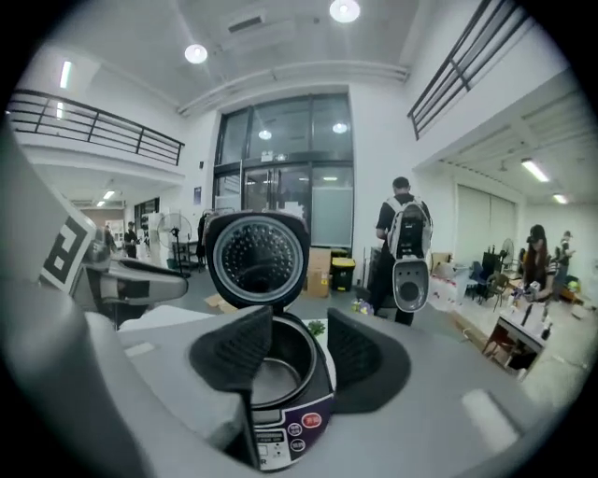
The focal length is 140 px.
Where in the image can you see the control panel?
(280, 432)

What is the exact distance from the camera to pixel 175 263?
2990 millimetres

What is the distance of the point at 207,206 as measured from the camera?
10.539 ft

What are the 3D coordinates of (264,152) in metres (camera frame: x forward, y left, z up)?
(2.888, 0.817, 1.987)

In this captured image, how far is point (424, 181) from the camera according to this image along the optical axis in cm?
214.0

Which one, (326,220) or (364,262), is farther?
(326,220)

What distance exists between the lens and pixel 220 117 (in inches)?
117.25

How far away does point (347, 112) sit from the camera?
257.7 cm

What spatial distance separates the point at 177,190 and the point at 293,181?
3439 millimetres

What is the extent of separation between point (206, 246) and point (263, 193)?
10.026 feet

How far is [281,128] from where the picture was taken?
9.464 ft

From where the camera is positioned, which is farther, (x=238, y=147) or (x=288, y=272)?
(x=238, y=147)

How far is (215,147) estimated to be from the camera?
10.147 feet

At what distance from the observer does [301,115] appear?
9.064 ft

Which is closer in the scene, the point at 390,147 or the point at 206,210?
the point at 390,147

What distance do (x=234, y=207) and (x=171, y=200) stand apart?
2.221 metres

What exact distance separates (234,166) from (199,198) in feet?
3.959

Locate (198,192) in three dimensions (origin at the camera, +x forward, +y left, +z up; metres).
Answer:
(3.085, 2.633, 1.200)
